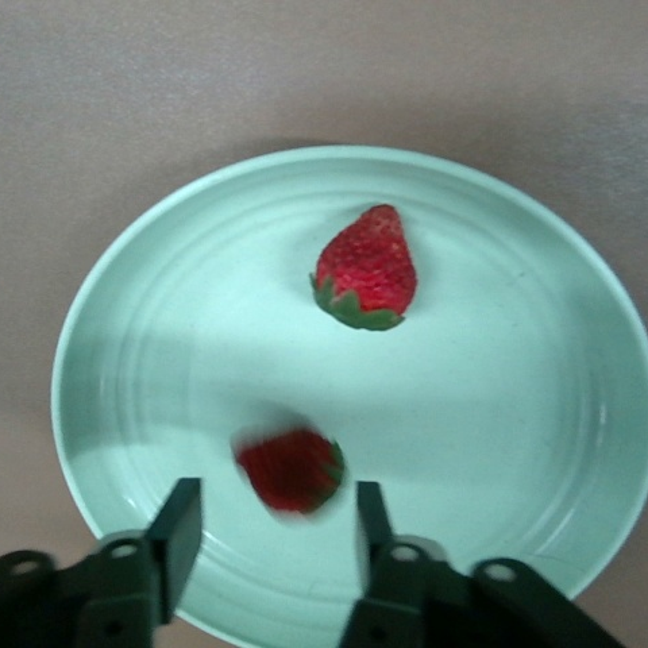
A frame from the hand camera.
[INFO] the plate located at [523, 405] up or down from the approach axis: up
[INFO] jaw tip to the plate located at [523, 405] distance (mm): 94
